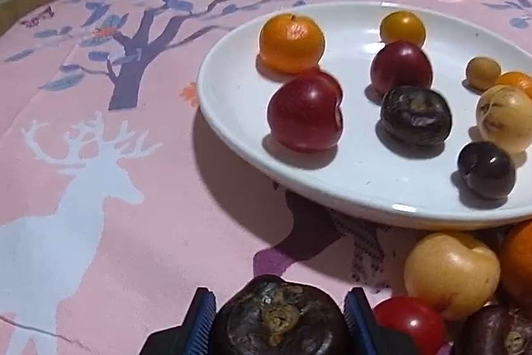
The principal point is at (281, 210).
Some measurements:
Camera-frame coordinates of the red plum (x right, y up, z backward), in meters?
0.013, 0.041, -0.182
